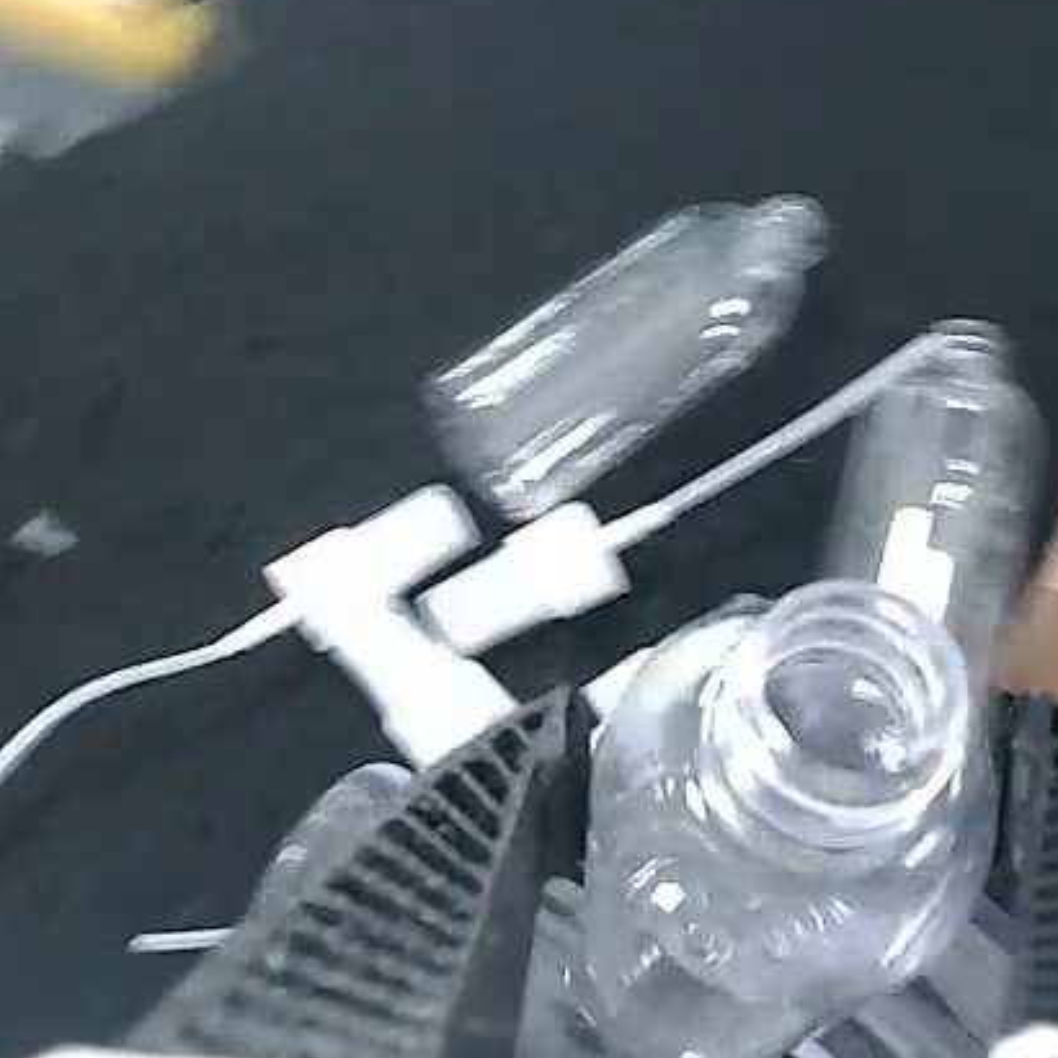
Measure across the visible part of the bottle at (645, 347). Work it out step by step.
Real size ≈ 4.1 cm
Opposite edges: (592, 270), (685, 404)
Size in pixels = sqrt((685 - 592)^2 + (404 - 270)^2) = 163 px
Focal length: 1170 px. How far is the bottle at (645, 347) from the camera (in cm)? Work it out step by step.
Depth = focal length * real size / size in pixels = 1170 * 4.1 / 163 = 29.4 cm
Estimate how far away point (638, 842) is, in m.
0.127
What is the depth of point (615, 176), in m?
0.340
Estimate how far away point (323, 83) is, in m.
0.360
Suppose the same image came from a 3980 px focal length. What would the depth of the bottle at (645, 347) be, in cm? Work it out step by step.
Depth = focal length * real size / size in pixels = 3980 * 4.1 / 163 = 100.1 cm
